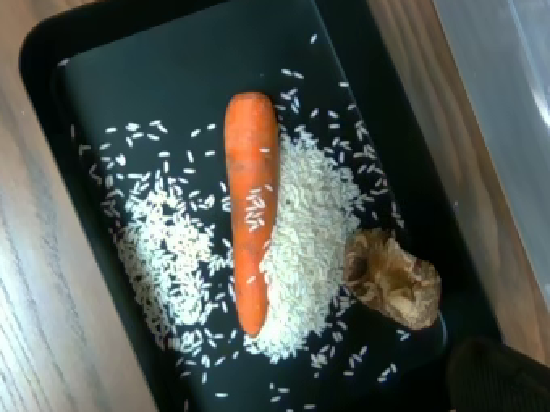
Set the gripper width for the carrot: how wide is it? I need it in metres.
0.024
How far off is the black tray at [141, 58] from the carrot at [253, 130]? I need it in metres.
0.079
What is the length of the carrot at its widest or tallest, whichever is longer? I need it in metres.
0.137
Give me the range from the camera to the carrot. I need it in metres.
0.290
